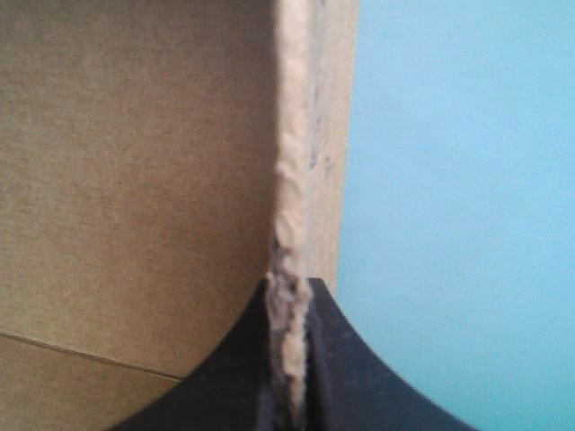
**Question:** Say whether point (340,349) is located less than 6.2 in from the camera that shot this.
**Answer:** Yes

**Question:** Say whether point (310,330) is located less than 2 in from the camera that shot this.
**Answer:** No

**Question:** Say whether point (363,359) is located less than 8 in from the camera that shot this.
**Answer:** Yes

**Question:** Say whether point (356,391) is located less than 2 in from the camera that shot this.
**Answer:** No

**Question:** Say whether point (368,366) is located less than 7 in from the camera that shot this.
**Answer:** Yes

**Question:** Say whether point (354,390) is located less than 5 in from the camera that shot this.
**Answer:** Yes

